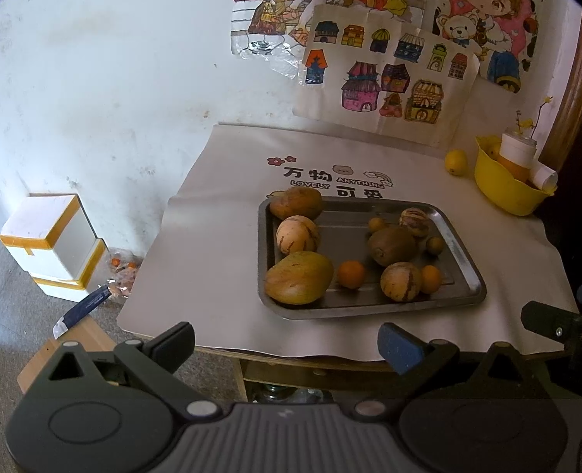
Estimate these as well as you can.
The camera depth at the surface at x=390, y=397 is 0.061m.
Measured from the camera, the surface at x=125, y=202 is 0.826m away.
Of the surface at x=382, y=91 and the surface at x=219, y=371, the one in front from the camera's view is the surface at x=382, y=91.
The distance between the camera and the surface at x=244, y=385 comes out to 0.596m.
